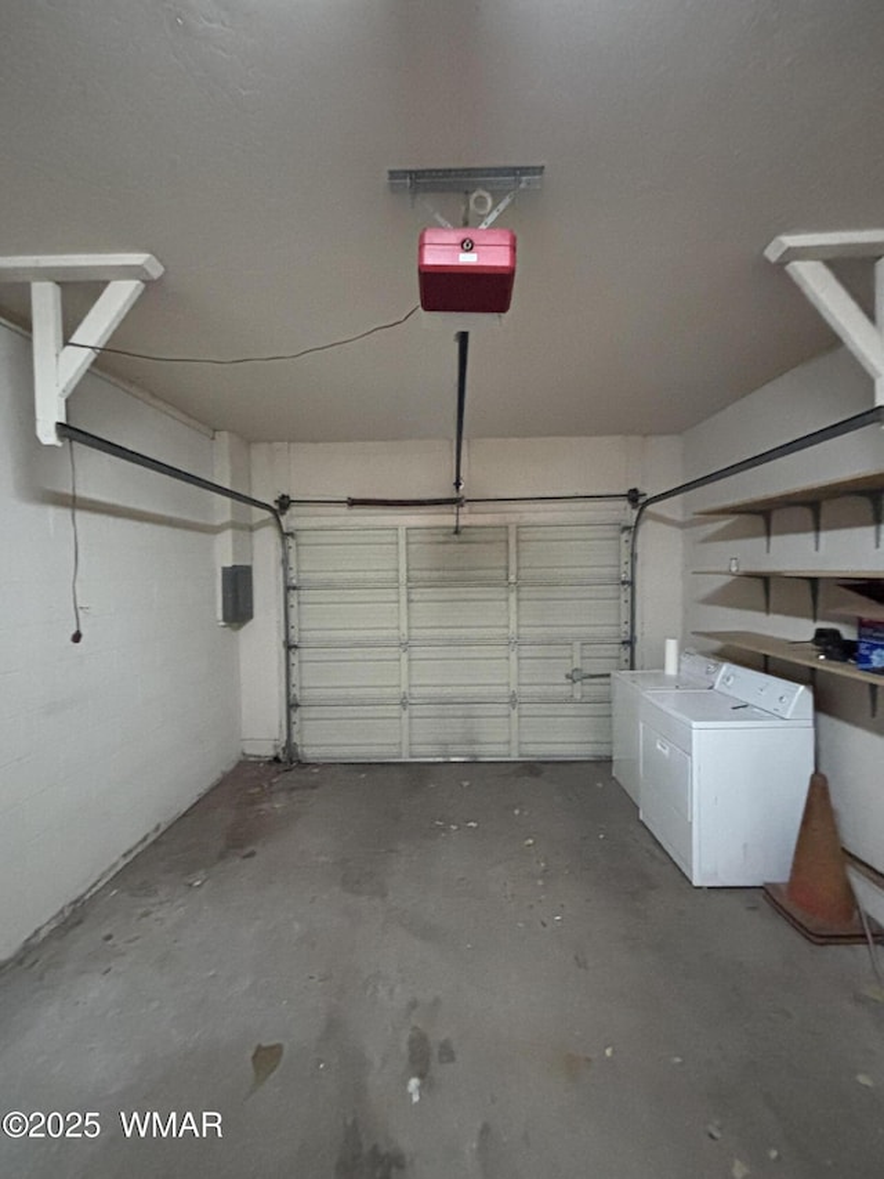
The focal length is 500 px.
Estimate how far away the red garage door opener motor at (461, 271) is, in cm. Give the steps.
Edges: (417, 271), (516, 271)
Physical span ~ 25.0 cm
Span in the image = 516 - 417 = 99 px
Depth = focal length * physical span / span in the image = 500 * 25.0 / 99 = 126.3 cm
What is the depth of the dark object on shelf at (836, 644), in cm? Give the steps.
Edges: (811, 642), (856, 642)
Physical span ~ 19.9 cm
Span in the image = 856 - 811 = 45 px
Depth = focal length * physical span / span in the image = 500 * 19.9 / 45 = 221.1 cm
